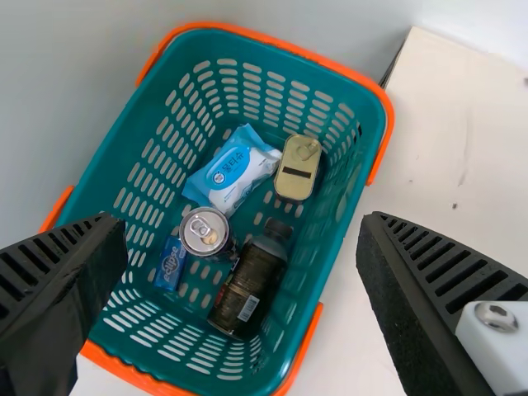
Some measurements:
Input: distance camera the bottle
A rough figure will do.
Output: ~42 centimetres.
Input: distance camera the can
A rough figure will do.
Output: ~35 centimetres.
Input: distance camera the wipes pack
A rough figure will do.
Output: ~47 centimetres.
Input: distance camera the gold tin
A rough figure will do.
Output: ~48 centimetres.
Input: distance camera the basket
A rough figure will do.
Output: ~29 centimetres.
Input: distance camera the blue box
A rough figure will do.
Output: ~47 centimetres.
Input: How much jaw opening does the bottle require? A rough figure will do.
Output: ~6 centimetres.
